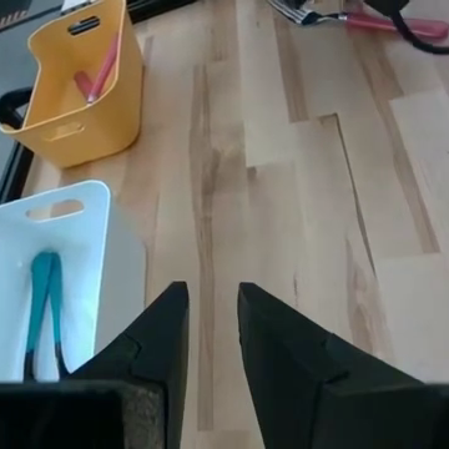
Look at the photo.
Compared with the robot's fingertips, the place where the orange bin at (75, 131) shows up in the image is higher.
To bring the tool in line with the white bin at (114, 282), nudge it left.
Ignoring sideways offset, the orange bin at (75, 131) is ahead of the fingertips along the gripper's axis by 32.6cm.
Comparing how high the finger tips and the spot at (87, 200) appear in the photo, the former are lower.
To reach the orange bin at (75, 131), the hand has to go left.
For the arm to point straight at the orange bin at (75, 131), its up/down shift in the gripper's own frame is 0.7cm up.
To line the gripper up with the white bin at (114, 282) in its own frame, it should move 5.6cm left and 8.0cm down.
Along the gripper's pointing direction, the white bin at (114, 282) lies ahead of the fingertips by 16.2cm.
